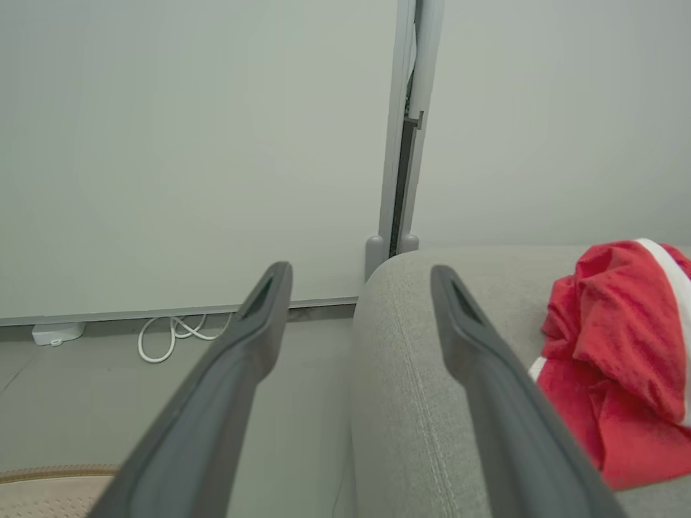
- In this image, is pixel (x=276, y=235) over 51 cm away from the camera?
- yes
- Can you tell me which is farther away, pixel (x=274, y=138) or pixel (x=362, y=260)?
- pixel (x=362, y=260)
- What distance separates pixel (x=276, y=235) from pixel (x=499, y=118)?
- ~49.5 cm
- Is pixel (x=410, y=51) less than 20 cm from the camera?
- no
